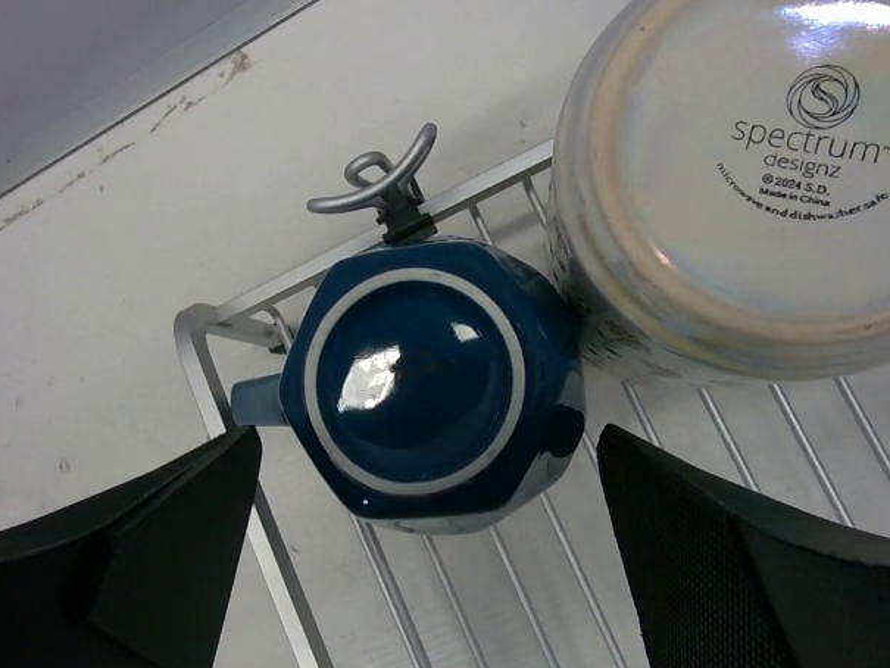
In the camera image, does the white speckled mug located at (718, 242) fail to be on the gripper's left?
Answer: yes
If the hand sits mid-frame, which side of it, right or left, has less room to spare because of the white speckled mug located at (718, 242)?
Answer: right
